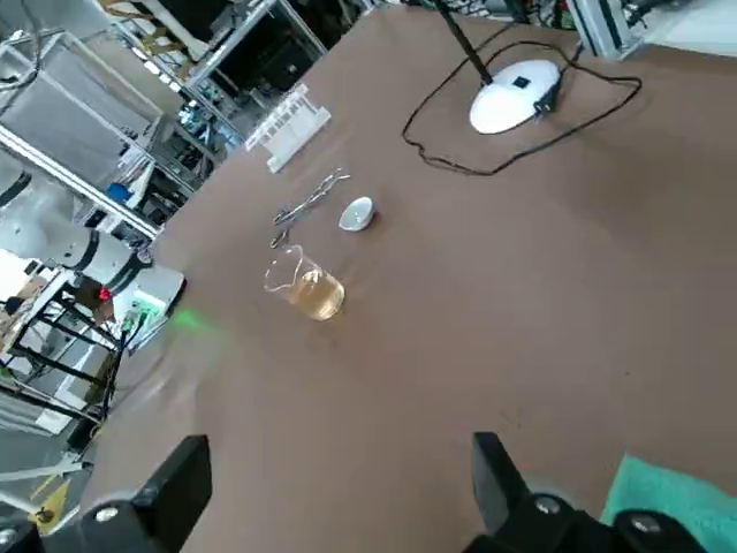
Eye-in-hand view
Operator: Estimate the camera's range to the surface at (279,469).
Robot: Around 22 inches
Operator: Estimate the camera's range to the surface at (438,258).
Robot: Around 23 inches
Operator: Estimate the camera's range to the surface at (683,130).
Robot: Around 18 inches
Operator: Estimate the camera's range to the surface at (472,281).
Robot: Around 21 inches
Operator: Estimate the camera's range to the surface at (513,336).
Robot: Around 18 inches
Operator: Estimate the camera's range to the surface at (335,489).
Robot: Around 19 inches
